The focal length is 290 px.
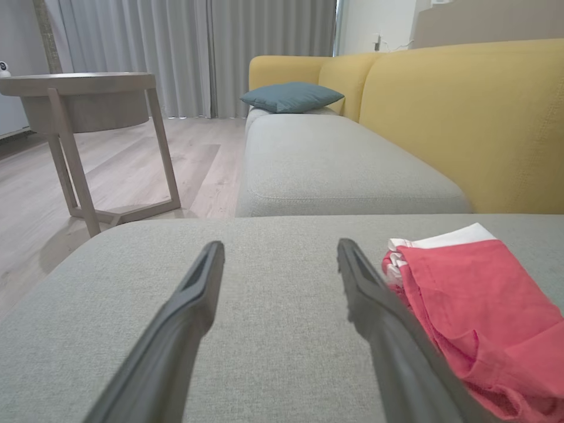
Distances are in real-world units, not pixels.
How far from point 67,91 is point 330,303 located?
0.89 m

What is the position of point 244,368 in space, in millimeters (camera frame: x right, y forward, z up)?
(-30, 226, -128)

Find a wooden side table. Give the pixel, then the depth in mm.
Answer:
(80, 100), 808 mm

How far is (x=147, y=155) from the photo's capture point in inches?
82.12

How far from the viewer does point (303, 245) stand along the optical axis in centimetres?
38.7

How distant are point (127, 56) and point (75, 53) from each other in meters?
0.59

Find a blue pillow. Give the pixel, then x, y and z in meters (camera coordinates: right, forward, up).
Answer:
(291, 96), at (0.056, 1.680, 0.665)

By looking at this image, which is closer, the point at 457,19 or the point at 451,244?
the point at 451,244

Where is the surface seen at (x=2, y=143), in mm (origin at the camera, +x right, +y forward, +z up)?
(-2370, 2336, 579)

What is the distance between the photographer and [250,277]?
0.33m

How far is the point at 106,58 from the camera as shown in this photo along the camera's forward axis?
3296 mm

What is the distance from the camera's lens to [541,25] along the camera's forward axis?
870 millimetres

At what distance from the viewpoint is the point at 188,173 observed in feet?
5.77

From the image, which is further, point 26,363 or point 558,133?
point 558,133

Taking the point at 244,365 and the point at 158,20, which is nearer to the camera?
the point at 244,365

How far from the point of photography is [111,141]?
8.013 feet

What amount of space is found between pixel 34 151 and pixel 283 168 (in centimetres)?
240.4

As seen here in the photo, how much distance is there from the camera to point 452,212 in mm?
676

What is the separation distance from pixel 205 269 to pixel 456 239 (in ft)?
0.85
